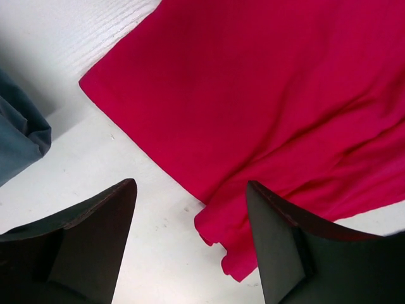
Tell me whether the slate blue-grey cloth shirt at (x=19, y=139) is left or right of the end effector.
left
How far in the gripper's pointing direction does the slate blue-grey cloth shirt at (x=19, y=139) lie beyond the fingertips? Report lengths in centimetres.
3.4
